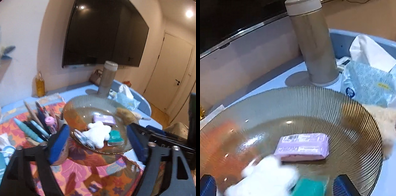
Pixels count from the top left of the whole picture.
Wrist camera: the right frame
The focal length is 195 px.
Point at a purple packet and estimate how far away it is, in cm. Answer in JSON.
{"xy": [302, 147], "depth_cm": 29.1}
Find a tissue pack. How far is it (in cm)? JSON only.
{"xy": [378, 83], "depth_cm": 29.0}
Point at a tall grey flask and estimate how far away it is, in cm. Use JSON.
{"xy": [312, 41], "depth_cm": 36.2}
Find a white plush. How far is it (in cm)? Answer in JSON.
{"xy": [261, 191], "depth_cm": 24.3}
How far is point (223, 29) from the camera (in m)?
0.37
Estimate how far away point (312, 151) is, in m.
0.28
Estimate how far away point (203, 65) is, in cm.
48.3
